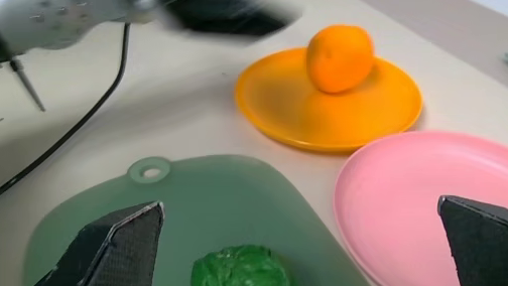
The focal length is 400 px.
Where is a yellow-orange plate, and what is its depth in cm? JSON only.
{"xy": [290, 113], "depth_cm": 41.6}
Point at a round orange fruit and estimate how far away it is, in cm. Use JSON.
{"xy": [342, 57], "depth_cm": 40.7}
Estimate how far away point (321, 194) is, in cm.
33.6
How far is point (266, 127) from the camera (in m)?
0.385
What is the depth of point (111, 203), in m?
0.325
